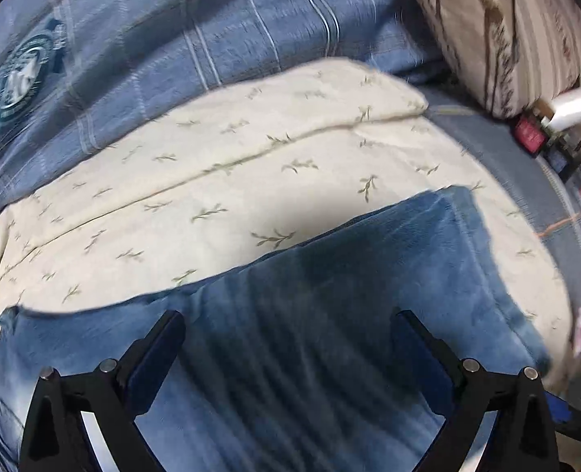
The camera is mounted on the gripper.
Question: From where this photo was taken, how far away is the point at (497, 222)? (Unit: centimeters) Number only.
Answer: 14.7

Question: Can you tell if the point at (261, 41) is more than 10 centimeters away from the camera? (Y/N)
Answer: Y

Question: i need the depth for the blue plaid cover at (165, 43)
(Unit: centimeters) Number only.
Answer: 18.8

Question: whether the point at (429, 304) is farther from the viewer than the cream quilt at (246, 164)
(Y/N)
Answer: N

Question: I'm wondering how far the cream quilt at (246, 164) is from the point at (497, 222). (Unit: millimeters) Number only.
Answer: 203

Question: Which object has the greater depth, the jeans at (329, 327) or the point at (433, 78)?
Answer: point at (433, 78)

